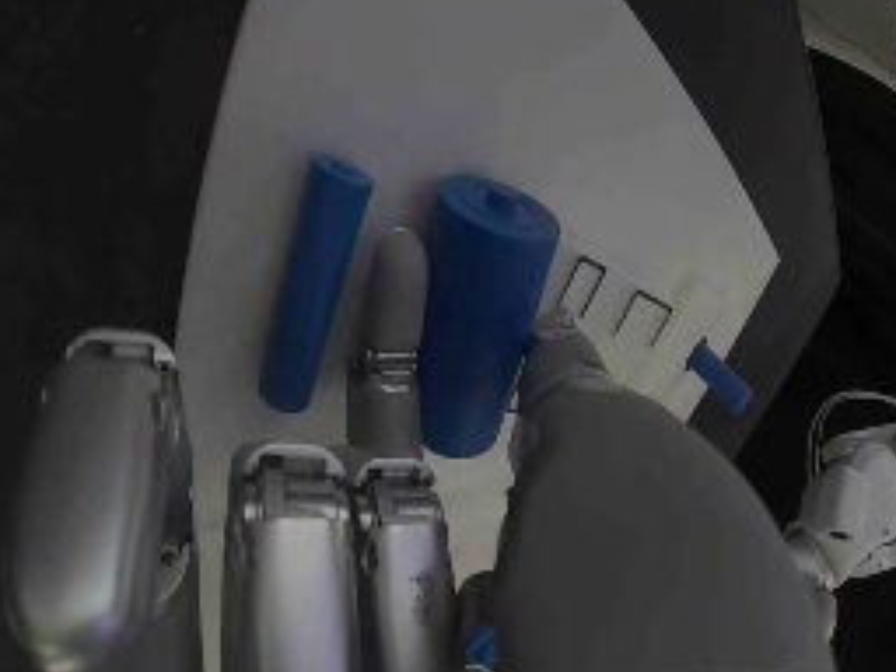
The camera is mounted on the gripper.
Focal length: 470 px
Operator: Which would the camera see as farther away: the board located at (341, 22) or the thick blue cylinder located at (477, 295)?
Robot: The thick blue cylinder.
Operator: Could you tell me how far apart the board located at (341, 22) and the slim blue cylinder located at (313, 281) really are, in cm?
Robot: The distance is about 4.6 cm.
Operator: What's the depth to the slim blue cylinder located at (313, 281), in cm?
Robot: That's 10.1 cm.
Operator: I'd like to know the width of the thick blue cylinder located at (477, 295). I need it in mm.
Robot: Maybe 28 mm.
